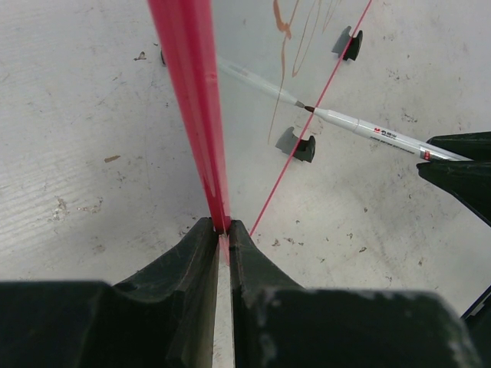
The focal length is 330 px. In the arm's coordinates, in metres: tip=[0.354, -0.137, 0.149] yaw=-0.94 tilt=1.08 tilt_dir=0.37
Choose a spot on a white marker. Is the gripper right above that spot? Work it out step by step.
White marker: pixel (252, 80)
Going straight down, the gripper lands at: (155, 228)
Gap right in the image ≈ 0.088 m
Gap up in the image ≈ 0.148 m
Image right, in the arm's axes = (cos(yaw), sin(yaw)) = (cos(-0.94), sin(-0.94)) = (0.590, -0.808)
Image up, in the arm's axes = (-sin(yaw), cos(yaw)) = (0.808, 0.590)
Move = gap right * image right + gap up * image up = 0.088 * (0.590, -0.808) + 0.148 * (0.808, 0.590) = (0.172, 0.016) m
New position = tip + move = (0.354, -0.137) + (0.172, 0.016) = (0.526, -0.121) m
Length of the move = sqrt(0.172^2 + 0.016^2) = 0.173 m
Lined up (within 0.02 m)? 0.173 >= 0.02, so no
